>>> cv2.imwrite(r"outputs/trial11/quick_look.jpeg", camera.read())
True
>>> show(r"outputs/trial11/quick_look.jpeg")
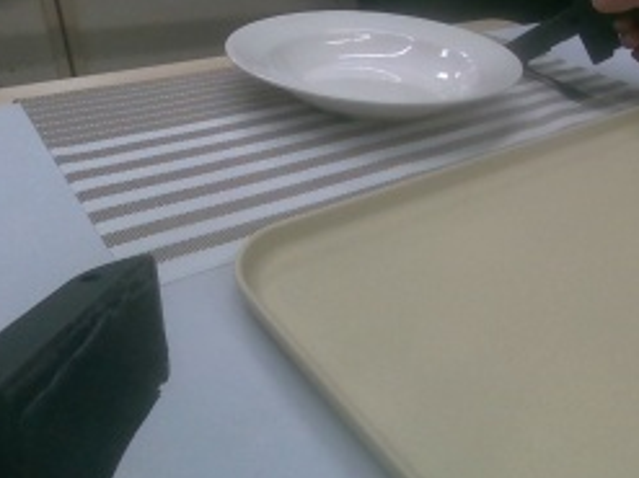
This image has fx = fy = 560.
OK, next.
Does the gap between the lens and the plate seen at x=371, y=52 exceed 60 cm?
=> No.
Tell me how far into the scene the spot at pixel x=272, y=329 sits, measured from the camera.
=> 20.3 cm.
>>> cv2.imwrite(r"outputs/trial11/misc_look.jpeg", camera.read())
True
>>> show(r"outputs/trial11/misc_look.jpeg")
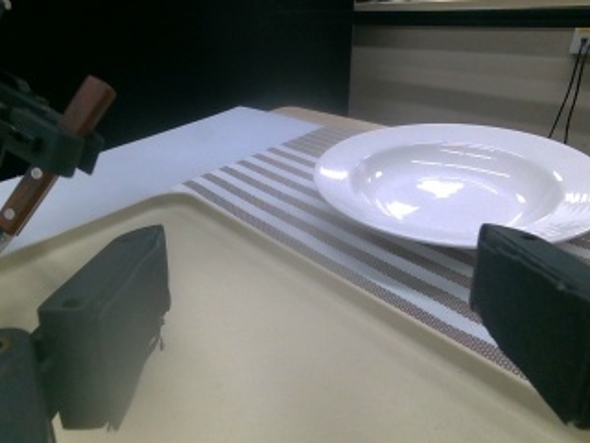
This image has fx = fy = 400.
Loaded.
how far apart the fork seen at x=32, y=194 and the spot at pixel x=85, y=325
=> 19.3 cm.
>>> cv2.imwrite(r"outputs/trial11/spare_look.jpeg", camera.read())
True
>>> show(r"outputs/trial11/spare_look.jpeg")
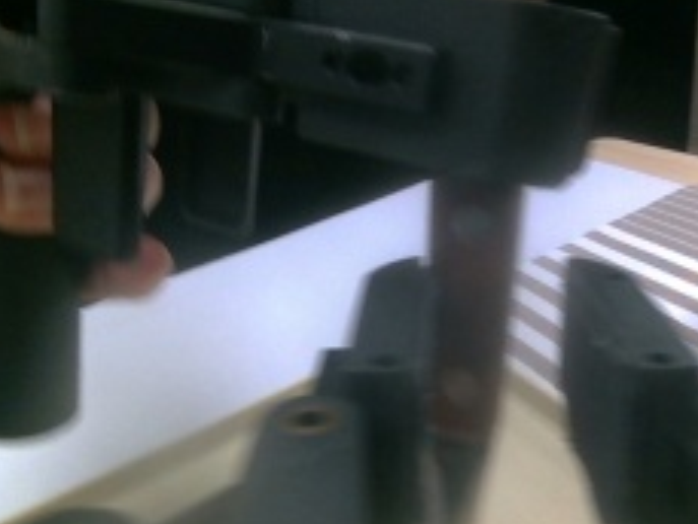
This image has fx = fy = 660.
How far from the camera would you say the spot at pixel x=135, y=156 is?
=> 12.0 cm.
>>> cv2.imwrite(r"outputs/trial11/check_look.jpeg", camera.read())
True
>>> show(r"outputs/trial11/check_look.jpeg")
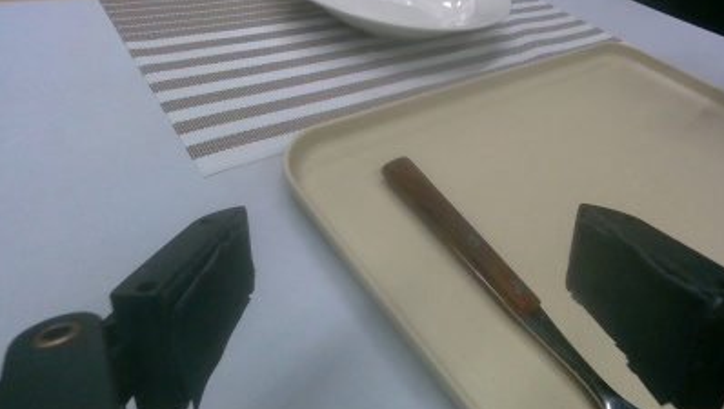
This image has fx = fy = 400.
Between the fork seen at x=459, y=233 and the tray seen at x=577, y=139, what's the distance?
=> 14.4 cm.
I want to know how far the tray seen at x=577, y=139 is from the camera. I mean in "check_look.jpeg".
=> 26.8 cm.
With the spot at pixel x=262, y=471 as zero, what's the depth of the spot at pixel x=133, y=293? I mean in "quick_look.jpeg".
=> -8.5 cm.
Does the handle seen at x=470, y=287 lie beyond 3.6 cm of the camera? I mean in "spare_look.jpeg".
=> Yes.
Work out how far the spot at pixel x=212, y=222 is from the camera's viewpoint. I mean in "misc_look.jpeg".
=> 33.0 cm.
